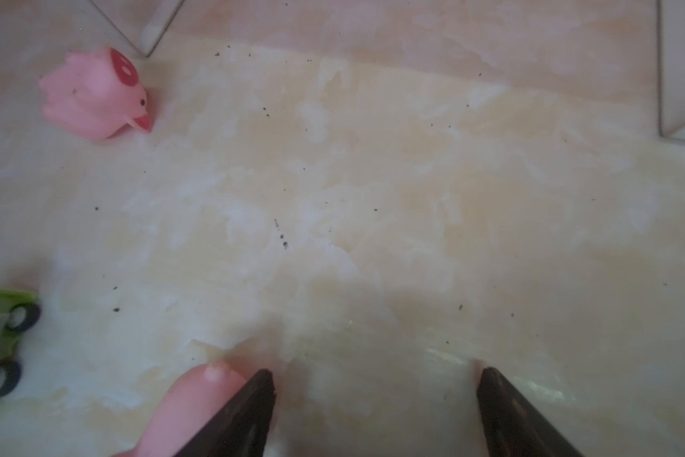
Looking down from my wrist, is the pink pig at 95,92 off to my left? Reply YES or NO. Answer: YES
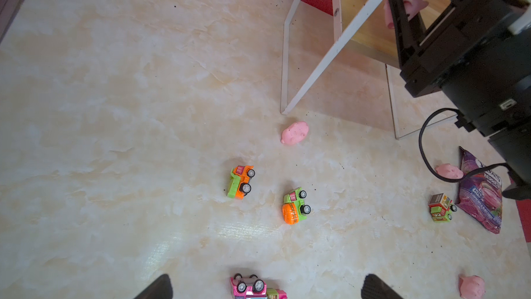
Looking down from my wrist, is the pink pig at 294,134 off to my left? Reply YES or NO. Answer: NO
